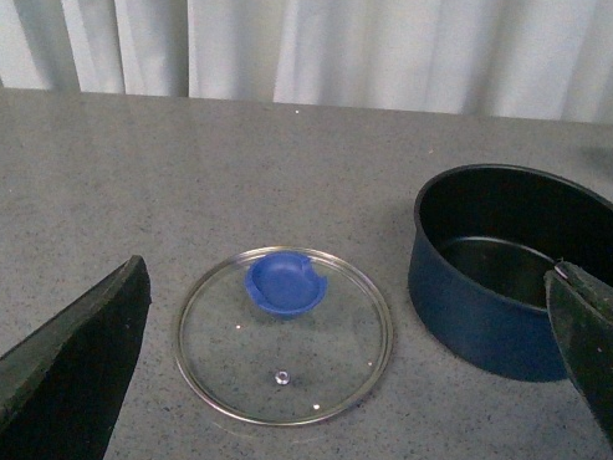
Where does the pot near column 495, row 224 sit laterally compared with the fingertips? 17.7 cm to the right
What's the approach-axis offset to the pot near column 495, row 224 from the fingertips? around 30.1 cm
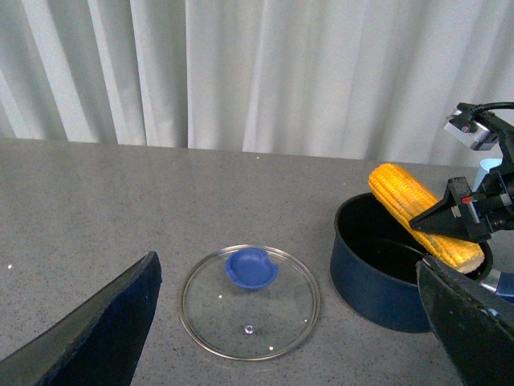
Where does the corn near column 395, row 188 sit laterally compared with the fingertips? 15.4 cm to the right
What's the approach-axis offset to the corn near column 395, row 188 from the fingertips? around 25.0 cm
